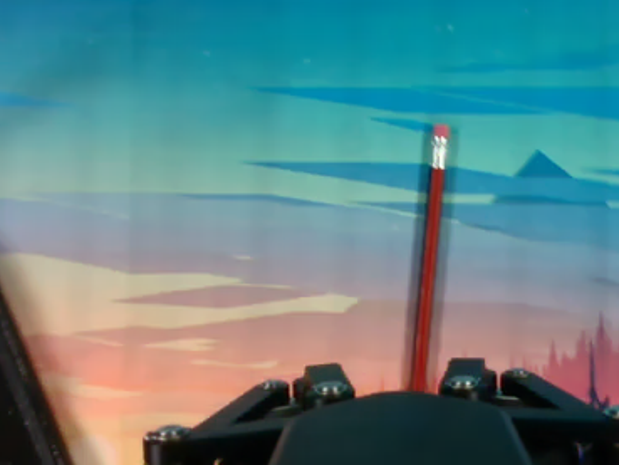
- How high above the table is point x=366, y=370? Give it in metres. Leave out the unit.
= 0.000
